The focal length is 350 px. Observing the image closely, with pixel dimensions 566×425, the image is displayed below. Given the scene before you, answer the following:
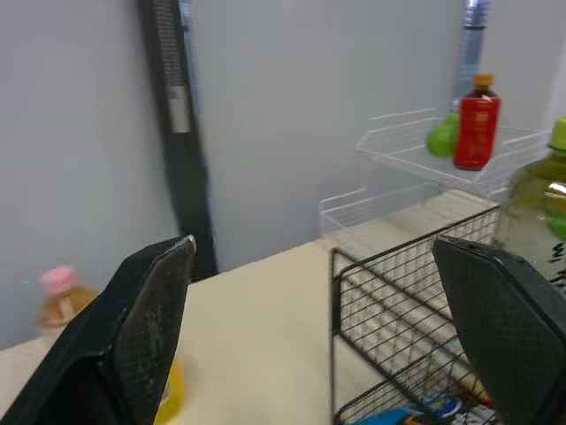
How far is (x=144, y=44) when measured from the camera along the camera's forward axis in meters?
0.563

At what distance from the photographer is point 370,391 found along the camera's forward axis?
0.330 meters

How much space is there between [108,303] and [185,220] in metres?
0.652

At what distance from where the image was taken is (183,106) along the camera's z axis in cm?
61.0

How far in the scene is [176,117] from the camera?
1.996 feet

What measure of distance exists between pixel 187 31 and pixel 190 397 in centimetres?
55.5

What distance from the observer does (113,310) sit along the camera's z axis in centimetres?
6.2

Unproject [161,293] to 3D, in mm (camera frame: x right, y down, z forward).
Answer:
(-26, 17, 75)

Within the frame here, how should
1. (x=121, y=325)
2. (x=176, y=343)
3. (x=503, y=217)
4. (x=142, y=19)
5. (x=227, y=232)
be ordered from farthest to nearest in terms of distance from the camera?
(x=227, y=232) → (x=142, y=19) → (x=503, y=217) → (x=176, y=343) → (x=121, y=325)

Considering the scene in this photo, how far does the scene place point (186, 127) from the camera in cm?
62.5

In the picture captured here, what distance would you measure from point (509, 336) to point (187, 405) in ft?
1.307

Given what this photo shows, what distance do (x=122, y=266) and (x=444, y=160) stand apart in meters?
0.692

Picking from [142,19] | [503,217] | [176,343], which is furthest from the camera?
[142,19]

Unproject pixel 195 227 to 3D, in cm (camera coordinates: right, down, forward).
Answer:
(-17.9, 3.0, 70.7)

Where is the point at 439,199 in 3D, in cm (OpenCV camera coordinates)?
(38.6, -3.3, 85.3)

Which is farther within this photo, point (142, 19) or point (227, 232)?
point (227, 232)

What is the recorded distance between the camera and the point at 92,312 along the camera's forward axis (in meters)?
0.063

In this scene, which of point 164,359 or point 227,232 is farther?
point 227,232

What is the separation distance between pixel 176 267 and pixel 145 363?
2.5cm

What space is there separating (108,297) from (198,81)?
638 millimetres

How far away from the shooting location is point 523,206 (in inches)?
9.13

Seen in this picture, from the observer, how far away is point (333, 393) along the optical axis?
33.0 centimetres

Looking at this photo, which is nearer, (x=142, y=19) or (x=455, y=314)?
(x=455, y=314)
